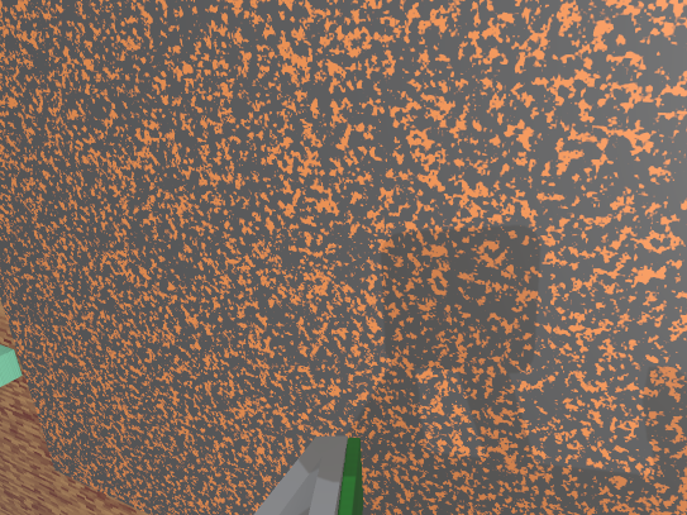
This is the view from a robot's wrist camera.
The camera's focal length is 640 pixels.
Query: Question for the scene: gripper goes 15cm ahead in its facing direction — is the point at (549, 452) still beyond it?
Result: no
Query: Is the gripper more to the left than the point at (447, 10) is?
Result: no
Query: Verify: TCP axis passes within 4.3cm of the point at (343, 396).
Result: no
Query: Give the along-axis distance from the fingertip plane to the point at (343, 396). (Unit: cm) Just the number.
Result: 14
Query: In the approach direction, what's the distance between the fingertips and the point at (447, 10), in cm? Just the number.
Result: 12
